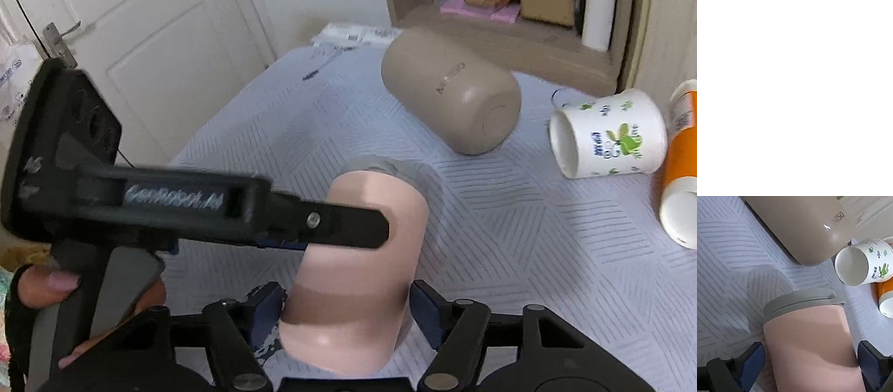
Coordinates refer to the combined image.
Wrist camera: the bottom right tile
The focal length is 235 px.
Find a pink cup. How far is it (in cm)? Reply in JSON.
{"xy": [809, 347], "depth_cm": 13.6}
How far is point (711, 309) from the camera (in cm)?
15.7
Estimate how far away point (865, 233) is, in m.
0.708
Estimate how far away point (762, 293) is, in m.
0.203
